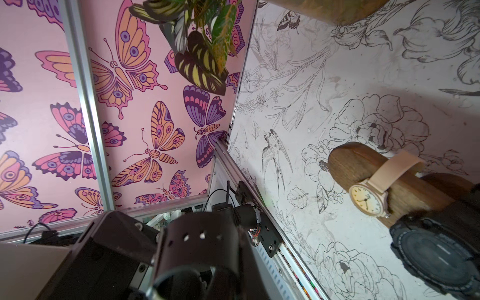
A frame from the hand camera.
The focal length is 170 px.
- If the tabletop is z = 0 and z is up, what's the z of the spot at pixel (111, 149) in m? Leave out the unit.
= 0.353
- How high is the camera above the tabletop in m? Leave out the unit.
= 0.278
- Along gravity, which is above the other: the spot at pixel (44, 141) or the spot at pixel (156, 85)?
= spot at pixel (44, 141)
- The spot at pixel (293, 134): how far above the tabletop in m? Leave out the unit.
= 0.000
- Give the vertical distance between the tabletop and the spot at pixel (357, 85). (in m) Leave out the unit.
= 0.000
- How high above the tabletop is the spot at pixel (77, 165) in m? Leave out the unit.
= 0.441
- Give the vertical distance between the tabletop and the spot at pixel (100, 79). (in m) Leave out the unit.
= 0.353
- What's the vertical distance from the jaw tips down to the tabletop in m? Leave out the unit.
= 0.233
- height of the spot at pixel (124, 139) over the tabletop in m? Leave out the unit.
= 0.316
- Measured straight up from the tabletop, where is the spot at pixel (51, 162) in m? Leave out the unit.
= 0.494
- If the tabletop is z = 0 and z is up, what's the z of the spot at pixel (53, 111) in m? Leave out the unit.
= 0.458
